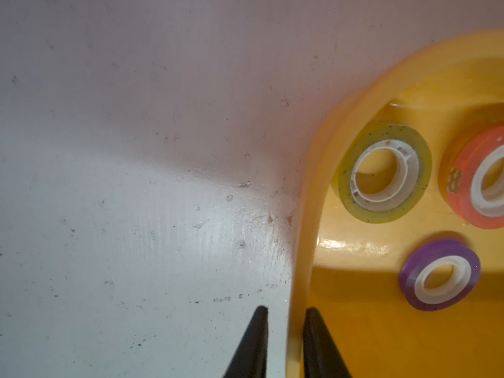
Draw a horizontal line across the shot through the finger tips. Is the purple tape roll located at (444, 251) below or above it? above
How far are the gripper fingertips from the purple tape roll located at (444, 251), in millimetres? 120
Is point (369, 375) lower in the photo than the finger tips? yes
